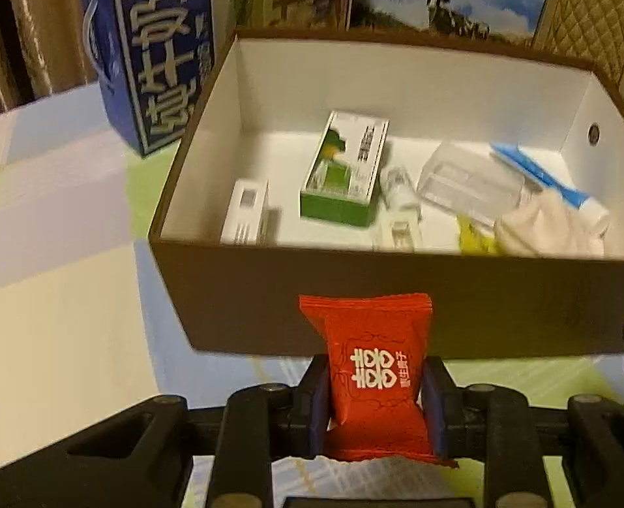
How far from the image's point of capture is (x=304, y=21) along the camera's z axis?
0.479 meters

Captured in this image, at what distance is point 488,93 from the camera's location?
41.9 cm

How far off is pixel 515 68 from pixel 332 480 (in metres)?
0.374

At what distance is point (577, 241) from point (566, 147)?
160 mm

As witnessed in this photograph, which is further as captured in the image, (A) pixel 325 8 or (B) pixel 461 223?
(A) pixel 325 8

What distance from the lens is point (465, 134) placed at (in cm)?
46.0

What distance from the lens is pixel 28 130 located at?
48.9cm

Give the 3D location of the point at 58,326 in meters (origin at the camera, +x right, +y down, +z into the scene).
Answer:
(-0.197, 0.055, 0.336)

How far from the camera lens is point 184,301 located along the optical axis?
0.275 meters

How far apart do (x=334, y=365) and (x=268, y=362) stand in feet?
0.618

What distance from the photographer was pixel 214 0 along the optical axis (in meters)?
0.389

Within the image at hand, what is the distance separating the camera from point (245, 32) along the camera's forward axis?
391 mm

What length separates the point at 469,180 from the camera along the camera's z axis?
0.432 metres

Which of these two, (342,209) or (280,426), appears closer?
(280,426)

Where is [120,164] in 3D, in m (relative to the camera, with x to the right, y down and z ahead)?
(-0.191, -0.087, 0.450)

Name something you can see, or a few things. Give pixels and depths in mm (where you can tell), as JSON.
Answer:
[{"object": "blue-and-white tube", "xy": [540, 176]}, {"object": "checked tablecloth", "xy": [21, 251], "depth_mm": 381}, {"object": "green-and-white carton", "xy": [347, 169], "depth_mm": 397}]

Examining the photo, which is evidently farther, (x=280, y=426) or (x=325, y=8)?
(x=325, y=8)

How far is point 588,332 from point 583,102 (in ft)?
0.806
